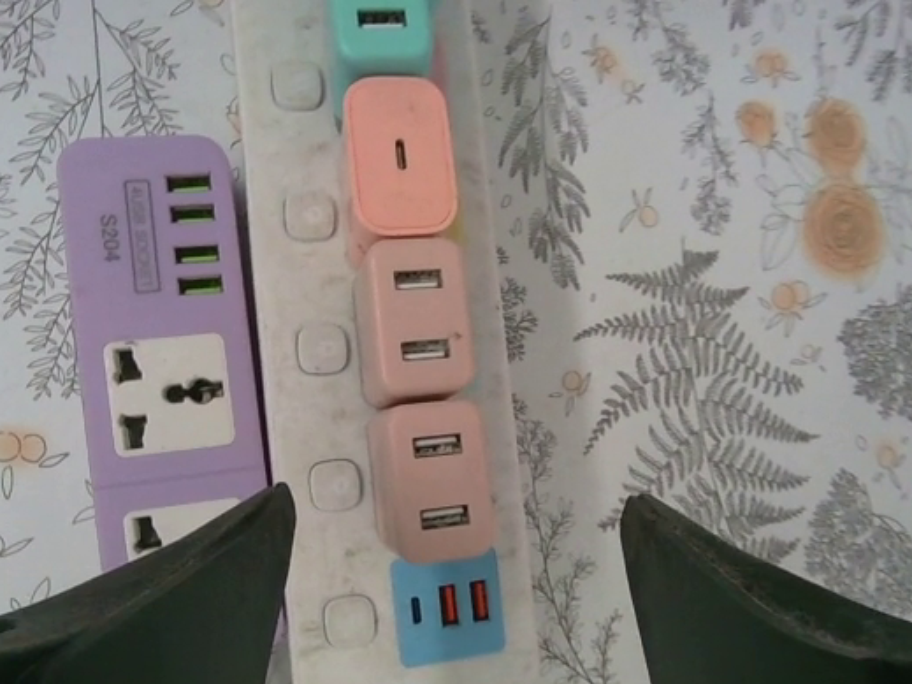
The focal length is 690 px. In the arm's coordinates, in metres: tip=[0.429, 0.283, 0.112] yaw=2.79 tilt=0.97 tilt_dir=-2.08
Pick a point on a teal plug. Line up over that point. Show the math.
Teal plug: at (383, 36)
Spot straight below the gripper: (431, 503)
Offset right in the image ≈ -0.016 m
Offset up in the image ≈ 0.118 m
Image right, in the arm's axes = (cos(yaw), sin(yaw)) = (cos(2.79), sin(2.79)) = (-0.939, 0.344)
Image up, in the arm's axes = (-sin(yaw), cos(yaw)) = (-0.344, -0.939)
Move = offset right * image right + offset up * image up = -0.016 * (-0.939, 0.344) + 0.118 * (-0.344, -0.939) = (-0.026, -0.116) m
New position = tip + move = (0.429, 0.283) + (-0.026, -0.116) = (0.403, 0.167) m
Distance to move = sqrt((-0.026)^2 + (-0.116)^2) = 0.119 m
Already lined up (within 0.02 m)? 0.119 >= 0.02, so no
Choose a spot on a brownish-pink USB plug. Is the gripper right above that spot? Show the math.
Brownish-pink USB plug: at (412, 291)
Spot straight below the gripper: (431, 503)
Offset right in the image ≈ -0.007 m
Offset up in the image ≈ 0.054 m
Image right, in the arm's axes = (cos(yaw), sin(yaw)) = (cos(2.79), sin(2.79)) = (-0.939, 0.344)
Image up, in the arm's axes = (-sin(yaw), cos(yaw)) = (-0.344, -0.939)
Move = offset right * image right + offset up * image up = -0.007 * (-0.939, 0.344) + 0.054 * (-0.344, -0.939) = (-0.012, -0.053) m
New position = tip + move = (0.429, 0.283) + (-0.012, -0.053) = (0.417, 0.230) m
Distance to move = sqrt((-0.012)^2 + (-0.053)^2) = 0.054 m
Lined up (within 0.02 m)? 0.054 >= 0.02, so no
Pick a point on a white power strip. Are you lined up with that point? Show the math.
White power strip: at (348, 672)
Spot straight below the gripper: (431, 503)
Offset right in the image ≈ -0.017 m
Offset up in the image ≈ -0.053 m
Image right, in the arm's axes = (cos(yaw), sin(yaw)) = (cos(2.79), sin(2.79)) = (-0.939, 0.344)
Image up, in the arm's axes = (-sin(yaw), cos(yaw)) = (-0.344, -0.939)
Move = offset right * image right + offset up * image up = -0.017 * (-0.939, 0.344) + (-0.053) * (-0.344, -0.939) = (0.034, 0.044) m
New position = tip + move = (0.429, 0.283) + (0.034, 0.044) = (0.463, 0.327) m
Distance to move = sqrt(0.034^2 + 0.044^2) = 0.056 m
Lined up (within 0.02 m)? 0.056 >= 0.02, so no
